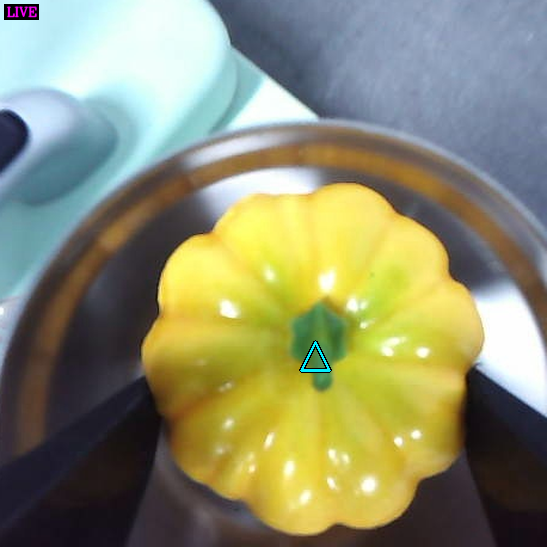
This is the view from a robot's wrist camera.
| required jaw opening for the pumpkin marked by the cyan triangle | 66 mm |
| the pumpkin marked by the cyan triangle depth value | 98 mm |
